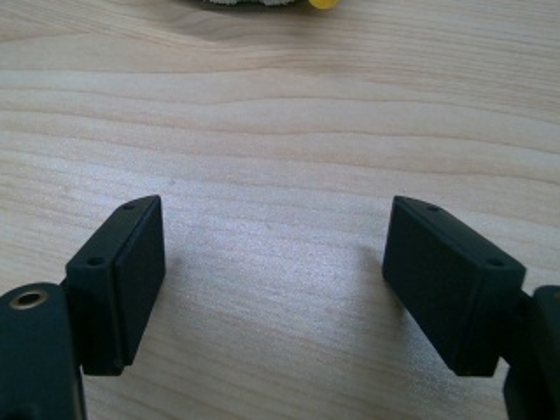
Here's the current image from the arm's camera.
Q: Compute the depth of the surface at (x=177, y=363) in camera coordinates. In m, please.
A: 0.097 m
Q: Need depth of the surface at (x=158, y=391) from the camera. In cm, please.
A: 9.3 cm
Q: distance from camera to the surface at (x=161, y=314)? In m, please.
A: 0.102 m
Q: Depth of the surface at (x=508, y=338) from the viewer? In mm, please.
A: 70 mm
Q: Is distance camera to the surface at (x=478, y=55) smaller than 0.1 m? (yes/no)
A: no
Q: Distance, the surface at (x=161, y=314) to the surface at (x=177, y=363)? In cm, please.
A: 1.4 cm
